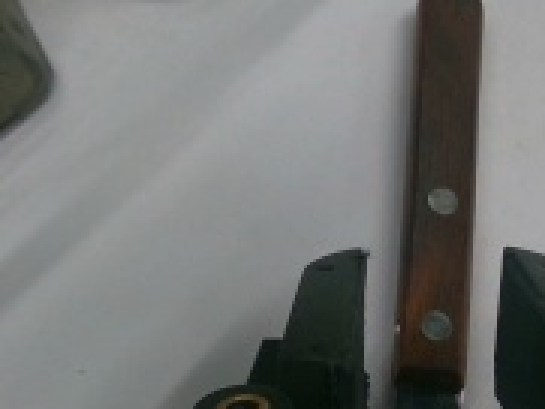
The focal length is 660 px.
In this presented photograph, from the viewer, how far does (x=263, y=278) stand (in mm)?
134

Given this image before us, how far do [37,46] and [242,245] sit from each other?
2.47 inches

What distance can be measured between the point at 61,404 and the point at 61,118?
65mm

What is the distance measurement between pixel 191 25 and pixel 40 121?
0.140ft

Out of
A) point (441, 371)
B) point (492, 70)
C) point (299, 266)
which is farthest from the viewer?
point (492, 70)

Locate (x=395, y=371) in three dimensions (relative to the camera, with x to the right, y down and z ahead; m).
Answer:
(0.023, 0.031, 0.117)

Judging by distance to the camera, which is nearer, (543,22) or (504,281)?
(504,281)

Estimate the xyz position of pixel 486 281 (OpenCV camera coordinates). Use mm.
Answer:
(44, 16, 130)

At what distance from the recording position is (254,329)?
128 mm

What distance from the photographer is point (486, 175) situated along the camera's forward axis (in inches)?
5.63

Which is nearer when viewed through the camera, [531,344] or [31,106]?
[531,344]

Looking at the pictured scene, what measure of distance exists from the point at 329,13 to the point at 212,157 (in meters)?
0.05

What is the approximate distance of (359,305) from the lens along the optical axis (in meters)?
0.09

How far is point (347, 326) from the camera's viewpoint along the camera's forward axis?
0.08m

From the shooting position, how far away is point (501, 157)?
145 millimetres

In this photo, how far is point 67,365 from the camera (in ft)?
0.42

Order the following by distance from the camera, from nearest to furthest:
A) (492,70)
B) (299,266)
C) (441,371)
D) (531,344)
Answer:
(531,344) < (441,371) < (299,266) < (492,70)

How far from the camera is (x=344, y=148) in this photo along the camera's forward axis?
5.86 inches

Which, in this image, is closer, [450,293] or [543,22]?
[450,293]

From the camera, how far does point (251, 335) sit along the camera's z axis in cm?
12.8

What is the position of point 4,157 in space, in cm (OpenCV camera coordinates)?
(-5.7, -1.0, 15.3)

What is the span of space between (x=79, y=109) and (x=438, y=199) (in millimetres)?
84
